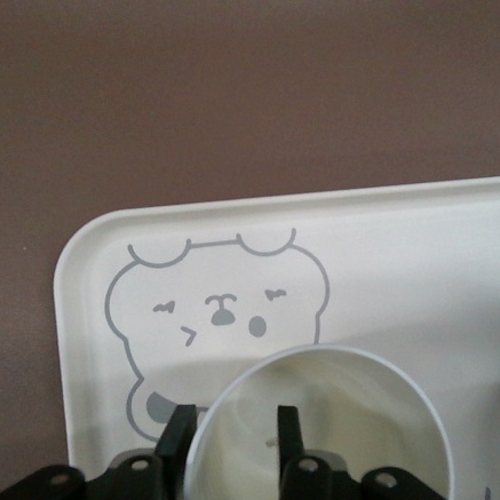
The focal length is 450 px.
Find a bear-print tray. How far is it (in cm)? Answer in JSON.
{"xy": [484, 285], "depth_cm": 22.1}
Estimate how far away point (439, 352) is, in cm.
21.5
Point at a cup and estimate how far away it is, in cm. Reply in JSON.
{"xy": [363, 411], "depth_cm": 18.4}
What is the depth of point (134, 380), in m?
0.198
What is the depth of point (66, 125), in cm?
20.8
